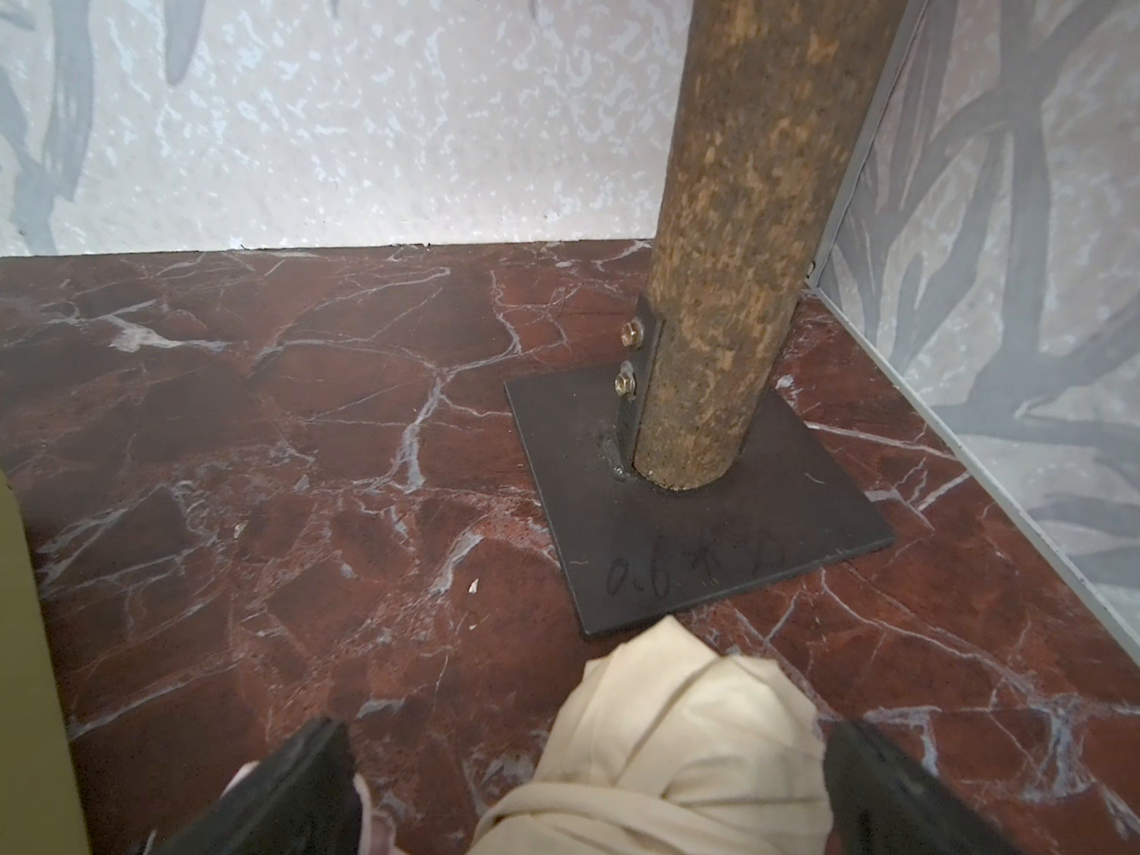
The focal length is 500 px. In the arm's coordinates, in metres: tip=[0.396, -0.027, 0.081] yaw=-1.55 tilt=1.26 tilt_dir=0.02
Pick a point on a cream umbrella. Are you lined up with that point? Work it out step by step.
Cream umbrella: at (678, 759)
Spot straight below the gripper: (586, 776)
Offset right in the image: about 0.020 m
Offset up in the image: about 0.002 m
Image right, in the arm's axes = (cos(yaw), sin(yaw)) = (cos(-1.55), sin(-1.55)) = (0.021, -1.000)
Image up, in the arm's axes = (-sin(yaw), cos(yaw)) = (1.000, 0.021)
Move = offset right * image right + offset up * image up = 0.020 * (0.021, -1.000) + 0.002 * (1.000, 0.021) = (0.002, -0.020) m
Target = tip + move = (0.396, -0.027) + (0.002, -0.020) = (0.398, -0.047) m
Distance to move = sqrt(0.002^2 + (-0.020)^2) = 0.02010 m
Lined up (within 0.02 m)? 0.02010 >= 0.02, so no
